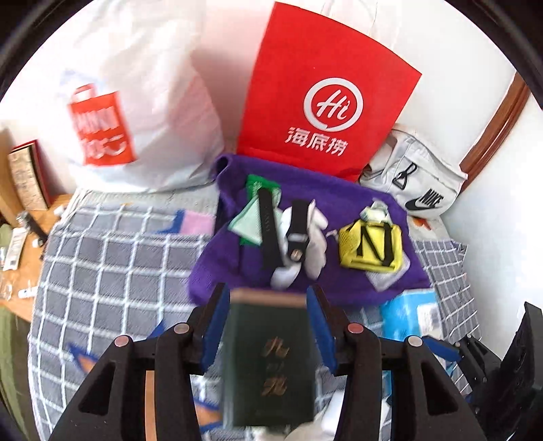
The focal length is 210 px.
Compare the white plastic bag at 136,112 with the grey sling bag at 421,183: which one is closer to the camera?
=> It looks like the white plastic bag is nearer.
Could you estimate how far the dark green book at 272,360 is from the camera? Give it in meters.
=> It's roughly 0.143 meters from the lens.
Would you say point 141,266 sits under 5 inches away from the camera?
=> No
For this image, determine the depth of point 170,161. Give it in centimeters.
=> Depth: 21.7 centimeters.
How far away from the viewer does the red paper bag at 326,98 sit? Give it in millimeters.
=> Somewhere near 222 millimeters.
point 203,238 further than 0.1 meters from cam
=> Yes
